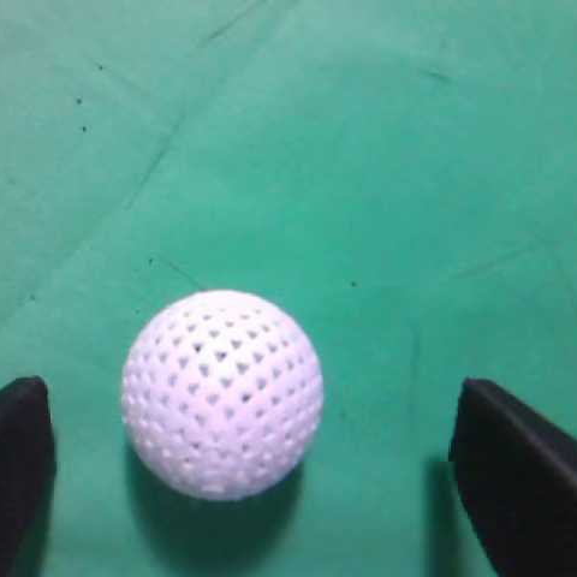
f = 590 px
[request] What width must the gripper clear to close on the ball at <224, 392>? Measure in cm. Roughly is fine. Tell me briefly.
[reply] Roughly 4cm.
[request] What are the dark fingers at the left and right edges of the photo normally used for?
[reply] gripping objects
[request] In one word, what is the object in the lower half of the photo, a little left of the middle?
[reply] ball
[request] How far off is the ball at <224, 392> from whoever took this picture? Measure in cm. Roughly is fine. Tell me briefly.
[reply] Close to 10cm.
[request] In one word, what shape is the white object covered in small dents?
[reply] round
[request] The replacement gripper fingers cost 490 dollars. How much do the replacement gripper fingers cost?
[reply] 490 dollars
